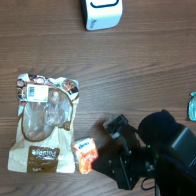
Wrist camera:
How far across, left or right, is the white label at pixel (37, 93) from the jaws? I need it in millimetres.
80 millimetres left
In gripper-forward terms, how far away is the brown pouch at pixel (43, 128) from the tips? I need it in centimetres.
27.4 centimetres
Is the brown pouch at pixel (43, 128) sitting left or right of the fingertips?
left
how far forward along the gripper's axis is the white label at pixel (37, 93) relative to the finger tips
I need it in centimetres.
30.2 centimetres
